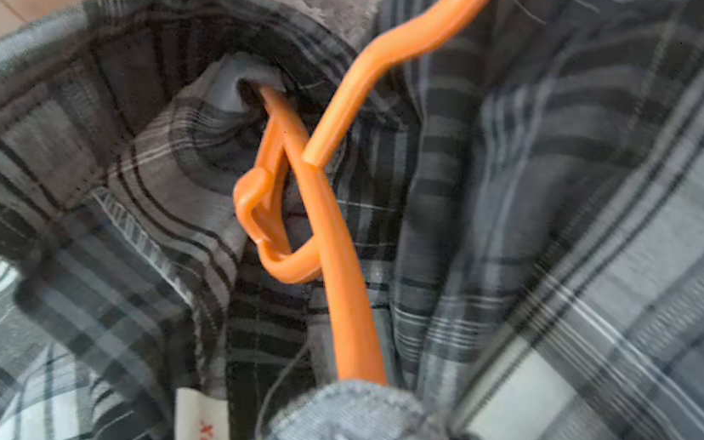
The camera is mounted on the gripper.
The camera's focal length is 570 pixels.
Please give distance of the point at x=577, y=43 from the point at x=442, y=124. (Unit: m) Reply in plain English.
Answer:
Approximately 0.041 metres.
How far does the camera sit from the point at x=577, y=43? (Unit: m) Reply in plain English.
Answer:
It's about 0.149 metres away.
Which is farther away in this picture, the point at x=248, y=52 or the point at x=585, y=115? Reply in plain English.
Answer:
Looks like the point at x=248, y=52.
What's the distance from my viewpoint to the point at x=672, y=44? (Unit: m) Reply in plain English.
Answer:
Estimated at 0.129 metres.
